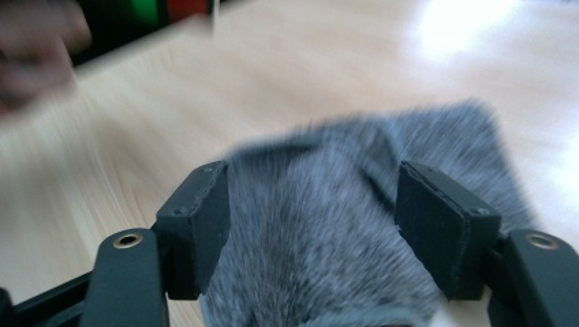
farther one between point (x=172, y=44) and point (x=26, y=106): point (x=172, y=44)
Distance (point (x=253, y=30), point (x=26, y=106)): 33.2cm
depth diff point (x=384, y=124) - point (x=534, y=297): 20.2cm
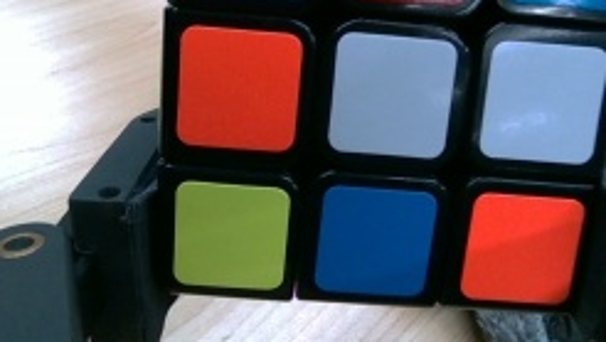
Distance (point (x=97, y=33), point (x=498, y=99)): 28.8cm
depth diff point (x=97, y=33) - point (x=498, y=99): 23.6cm
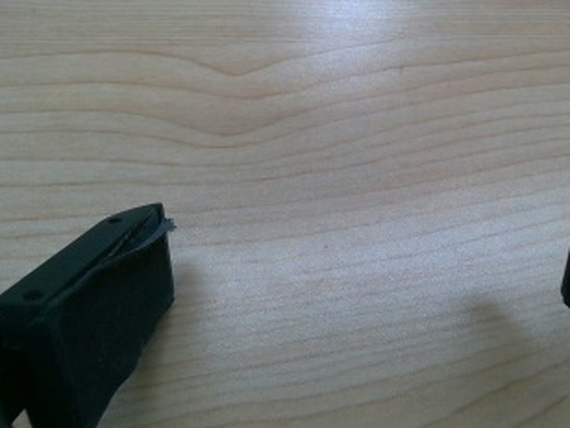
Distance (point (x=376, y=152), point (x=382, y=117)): 1.5cm
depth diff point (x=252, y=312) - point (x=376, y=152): -2.2cm
